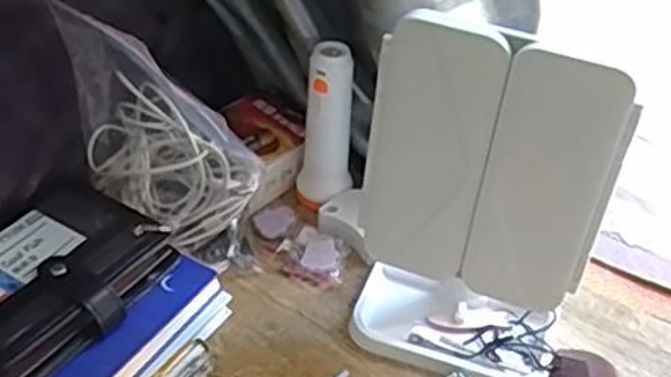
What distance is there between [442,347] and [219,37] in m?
0.316

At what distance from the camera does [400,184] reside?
46.9 cm

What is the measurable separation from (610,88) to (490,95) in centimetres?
6.3

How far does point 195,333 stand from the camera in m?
0.530

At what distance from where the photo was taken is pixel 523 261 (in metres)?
0.476

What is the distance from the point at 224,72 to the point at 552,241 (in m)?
0.348

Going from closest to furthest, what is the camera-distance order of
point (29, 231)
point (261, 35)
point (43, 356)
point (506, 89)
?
1. point (506, 89)
2. point (43, 356)
3. point (29, 231)
4. point (261, 35)

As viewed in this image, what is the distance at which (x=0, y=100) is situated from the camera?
19.84 inches

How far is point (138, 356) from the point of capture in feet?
1.600

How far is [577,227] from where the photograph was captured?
45.0 cm

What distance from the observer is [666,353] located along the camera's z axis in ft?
1.813

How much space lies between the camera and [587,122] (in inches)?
16.30

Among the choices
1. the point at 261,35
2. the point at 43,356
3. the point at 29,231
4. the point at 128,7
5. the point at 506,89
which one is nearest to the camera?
the point at 506,89

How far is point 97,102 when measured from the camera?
20.80 inches

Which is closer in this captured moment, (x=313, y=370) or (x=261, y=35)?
(x=313, y=370)

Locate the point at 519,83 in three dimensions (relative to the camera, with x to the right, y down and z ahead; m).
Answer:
(0.099, -0.057, 0.416)

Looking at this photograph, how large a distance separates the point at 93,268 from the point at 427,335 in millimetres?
227

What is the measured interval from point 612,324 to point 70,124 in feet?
1.369

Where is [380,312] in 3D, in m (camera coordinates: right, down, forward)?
(0.032, 0.089, 0.558)

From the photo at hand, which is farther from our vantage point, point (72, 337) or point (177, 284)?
point (177, 284)

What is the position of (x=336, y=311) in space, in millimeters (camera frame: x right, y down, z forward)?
(1, 89, 567)

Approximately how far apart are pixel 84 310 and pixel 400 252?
199 mm

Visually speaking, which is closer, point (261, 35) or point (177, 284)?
point (177, 284)
